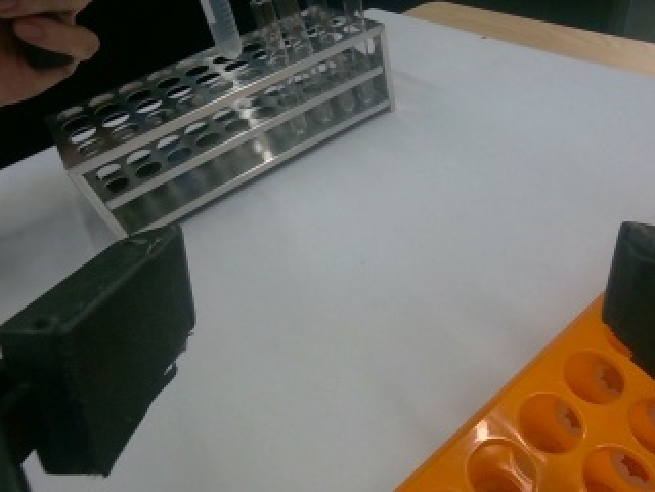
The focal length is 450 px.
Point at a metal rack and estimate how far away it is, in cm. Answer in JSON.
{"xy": [226, 105], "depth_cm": 30.2}
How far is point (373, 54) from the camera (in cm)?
36.4
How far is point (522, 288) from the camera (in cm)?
23.4
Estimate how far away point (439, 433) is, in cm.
18.9
